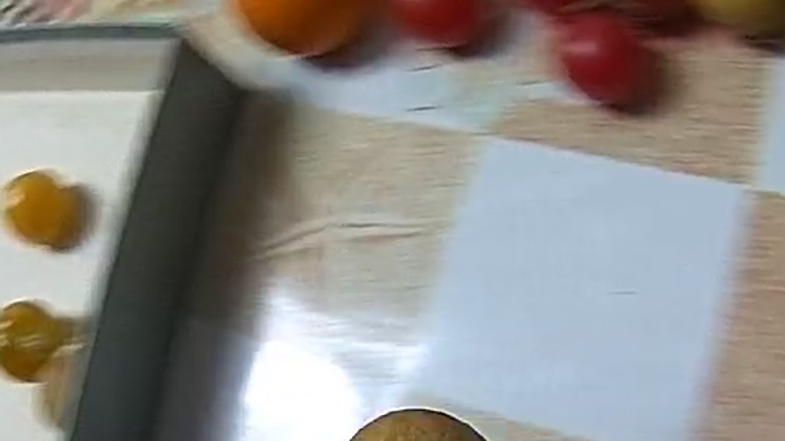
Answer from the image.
Which would a vertical shutter slit moving right-to-left across the frame expose last, the red tomato at column 436, row 8 or the red fruit at column 603, row 58?
Answer: the red tomato
Held up as a printed transparency and seen from its printed side, which side of the red tomato at column 436, row 8 would the red fruit at column 603, row 58 be on, left or right?
Answer: right
